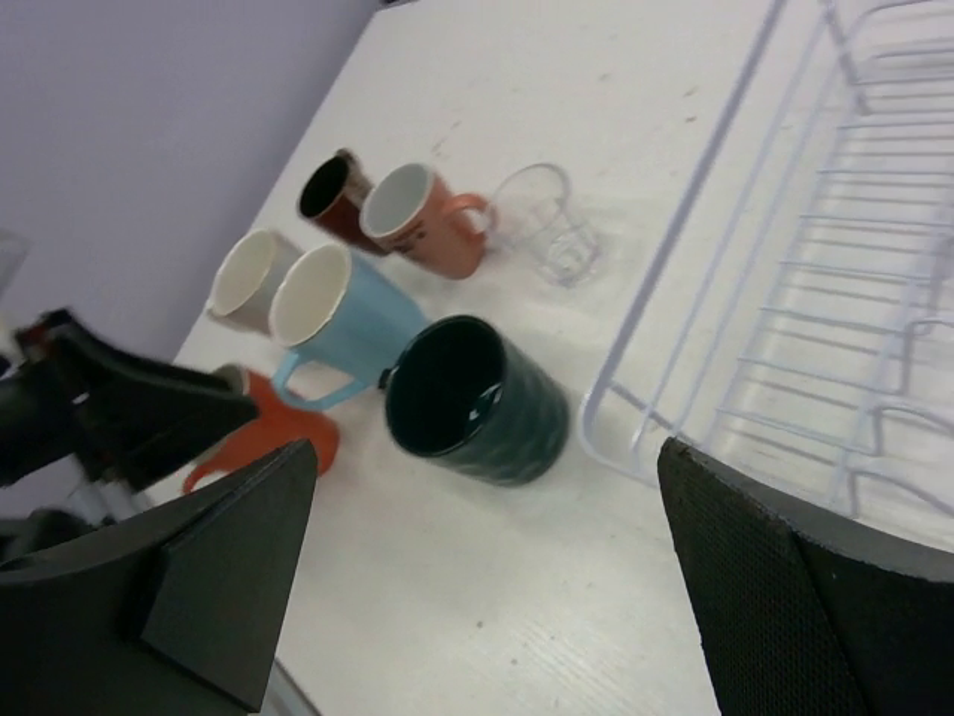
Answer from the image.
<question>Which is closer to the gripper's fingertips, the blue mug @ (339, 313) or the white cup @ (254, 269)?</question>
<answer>The blue mug</answer>
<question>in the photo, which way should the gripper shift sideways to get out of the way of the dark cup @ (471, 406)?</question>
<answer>Right</answer>
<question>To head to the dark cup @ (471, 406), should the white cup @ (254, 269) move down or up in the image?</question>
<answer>Down</answer>
